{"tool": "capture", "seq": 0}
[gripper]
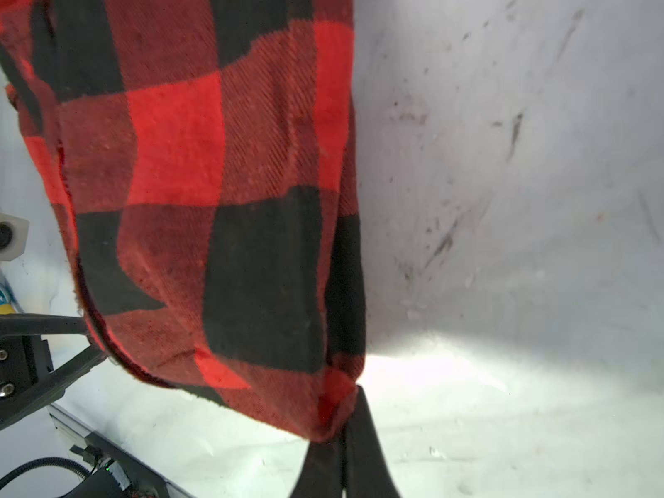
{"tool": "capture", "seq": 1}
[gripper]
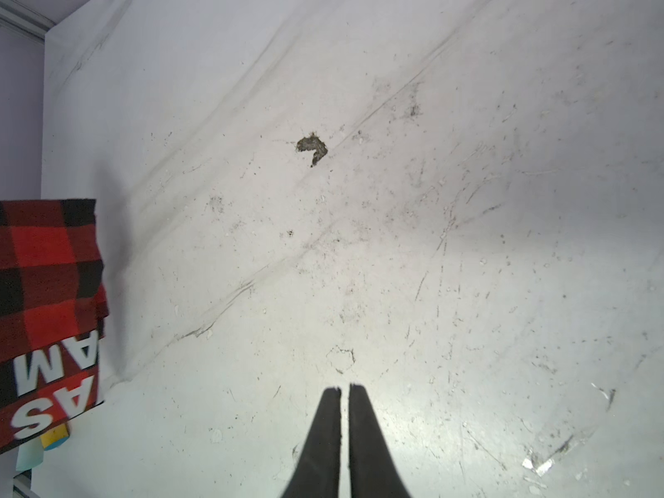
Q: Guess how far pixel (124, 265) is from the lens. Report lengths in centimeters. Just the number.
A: 36.6
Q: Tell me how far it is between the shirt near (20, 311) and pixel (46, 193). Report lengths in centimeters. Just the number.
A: 30.3
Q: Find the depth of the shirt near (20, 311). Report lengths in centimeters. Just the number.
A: 26.7
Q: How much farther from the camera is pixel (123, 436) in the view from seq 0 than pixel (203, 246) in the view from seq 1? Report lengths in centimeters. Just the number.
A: 5.8
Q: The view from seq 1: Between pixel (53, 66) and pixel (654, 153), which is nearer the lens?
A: pixel (654, 153)
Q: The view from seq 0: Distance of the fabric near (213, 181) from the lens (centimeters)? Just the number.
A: 8.7
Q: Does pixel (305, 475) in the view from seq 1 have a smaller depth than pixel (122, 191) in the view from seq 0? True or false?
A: True
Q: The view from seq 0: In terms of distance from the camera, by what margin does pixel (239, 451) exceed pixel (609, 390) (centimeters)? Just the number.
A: 13.3
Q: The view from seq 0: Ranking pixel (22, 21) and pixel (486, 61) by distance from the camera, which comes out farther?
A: pixel (22, 21)
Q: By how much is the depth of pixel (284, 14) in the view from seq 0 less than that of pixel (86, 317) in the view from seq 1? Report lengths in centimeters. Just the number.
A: 23.4
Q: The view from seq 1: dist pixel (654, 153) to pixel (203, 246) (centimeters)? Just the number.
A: 35.4
